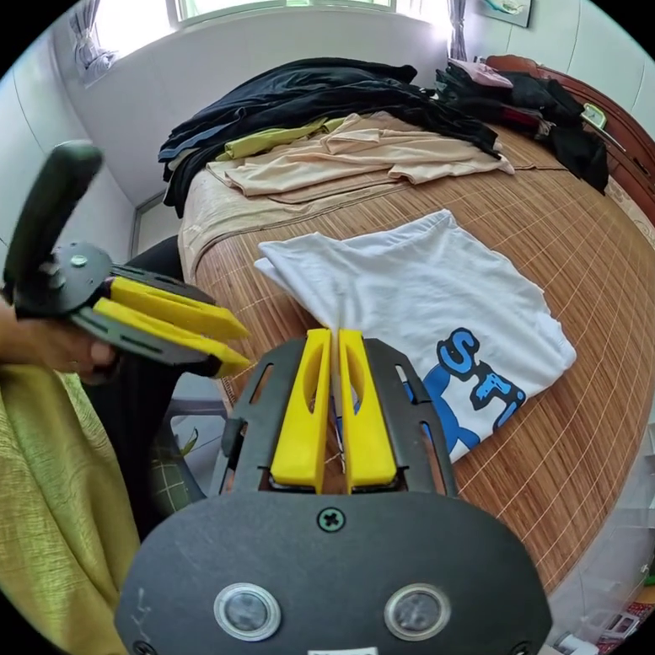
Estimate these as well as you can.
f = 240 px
What's the distance from my viewpoint to the point at 426,319? No need to be exact.
The camera is 41 centimetres from the point at 426,319.
Please estimate how far the point at 469,297 lies from the point at 426,319. No need to be exact.
12 centimetres or so.
How far are the point at 324,196 and the point at 190,268 from each other? No need to be exact.
~40 centimetres
Is the point at 265,268 more than 20 centimetres from where the picture was taken? (Y/N)
Y
Which is more close to camera, the point at 319,242 or the point at 324,196?
The point at 319,242.
